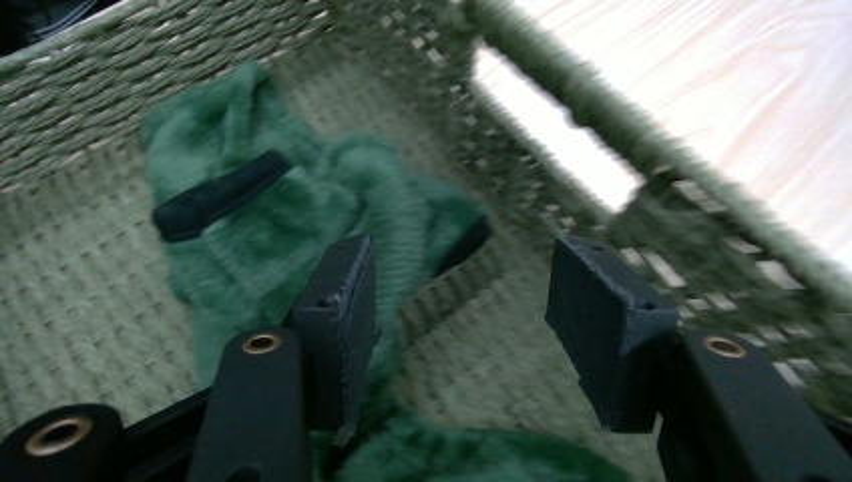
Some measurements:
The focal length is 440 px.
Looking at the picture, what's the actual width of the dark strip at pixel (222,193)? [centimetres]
1.3 centimetres
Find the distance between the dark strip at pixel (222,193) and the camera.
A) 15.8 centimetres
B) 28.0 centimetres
A
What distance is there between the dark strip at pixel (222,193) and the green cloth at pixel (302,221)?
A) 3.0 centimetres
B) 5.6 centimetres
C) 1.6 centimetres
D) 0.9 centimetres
A
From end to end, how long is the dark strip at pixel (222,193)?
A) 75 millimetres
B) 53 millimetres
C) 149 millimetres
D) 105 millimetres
B
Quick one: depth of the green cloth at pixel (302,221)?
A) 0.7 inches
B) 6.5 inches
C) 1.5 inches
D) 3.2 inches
B
